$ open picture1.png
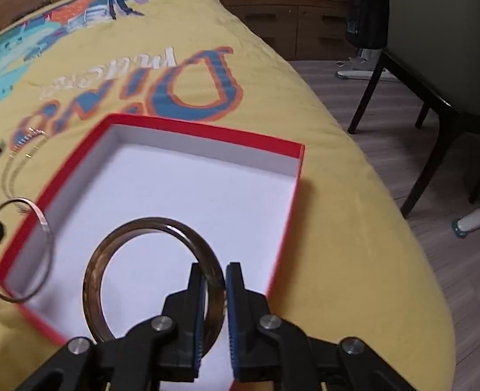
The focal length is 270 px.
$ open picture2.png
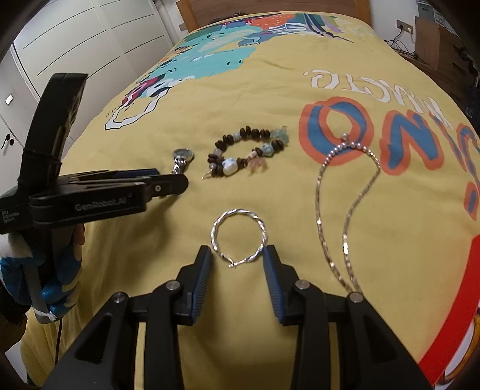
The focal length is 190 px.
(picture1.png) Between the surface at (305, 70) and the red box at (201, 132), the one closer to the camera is the red box at (201, 132).
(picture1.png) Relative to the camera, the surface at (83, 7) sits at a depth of nine hundred eighteen millimetres.
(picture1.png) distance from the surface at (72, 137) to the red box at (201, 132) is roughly one hundred ninety-two millimetres
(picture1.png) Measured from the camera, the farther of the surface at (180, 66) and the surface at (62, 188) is the surface at (180, 66).
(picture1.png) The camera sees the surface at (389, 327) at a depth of one hundred fifty-nine millimetres.
